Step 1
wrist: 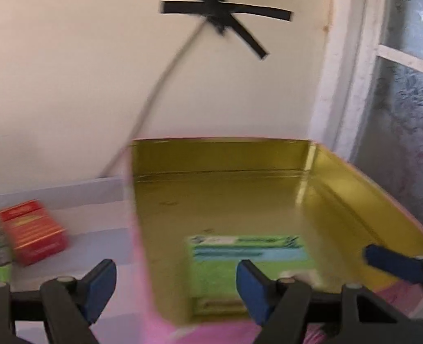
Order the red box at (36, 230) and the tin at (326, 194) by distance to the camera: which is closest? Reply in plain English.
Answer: Measured from the camera, the closer of the red box at (36, 230) and the tin at (326, 194) is the red box.
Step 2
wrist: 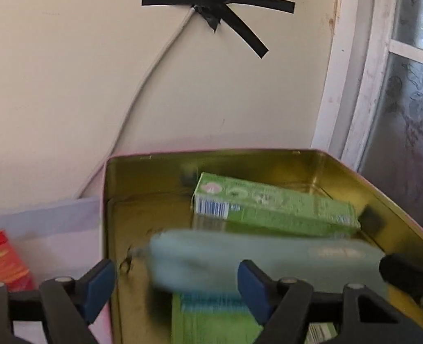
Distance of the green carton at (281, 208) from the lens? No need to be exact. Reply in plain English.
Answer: Along the camera's viewing axis, the green carton at (281, 208) is 34 cm out.
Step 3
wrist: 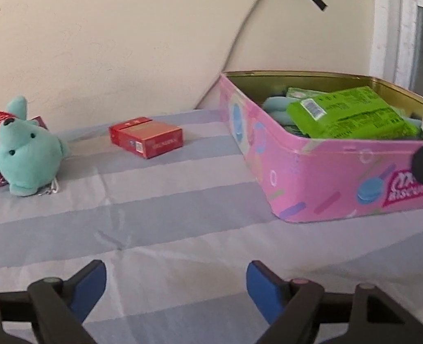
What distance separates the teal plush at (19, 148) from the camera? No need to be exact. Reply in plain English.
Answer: Seen from the camera, the teal plush at (19, 148) lies at a depth of 26 cm.
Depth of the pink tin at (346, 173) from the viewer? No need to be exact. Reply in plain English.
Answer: The depth of the pink tin at (346, 173) is 22 cm.
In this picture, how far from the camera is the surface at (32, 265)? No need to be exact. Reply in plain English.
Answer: The distance from the camera to the surface at (32, 265) is 19 cm.
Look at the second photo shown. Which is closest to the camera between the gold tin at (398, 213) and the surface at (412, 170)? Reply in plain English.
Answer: Checking the gold tin at (398, 213) against the surface at (412, 170), the one with less depth is the gold tin at (398, 213).
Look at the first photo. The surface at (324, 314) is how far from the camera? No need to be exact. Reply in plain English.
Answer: The camera is separated from the surface at (324, 314) by 9 cm.
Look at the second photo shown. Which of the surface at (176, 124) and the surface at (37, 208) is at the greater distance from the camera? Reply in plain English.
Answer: Out of the surface at (176, 124) and the surface at (37, 208), the one further from the camera is the surface at (176, 124).
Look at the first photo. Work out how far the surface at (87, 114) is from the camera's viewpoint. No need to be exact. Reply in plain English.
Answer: From the lens, the surface at (87, 114) is about 40 cm away.
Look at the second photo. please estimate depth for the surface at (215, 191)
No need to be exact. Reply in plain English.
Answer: The scene depth at the surface at (215, 191) is 35 cm.
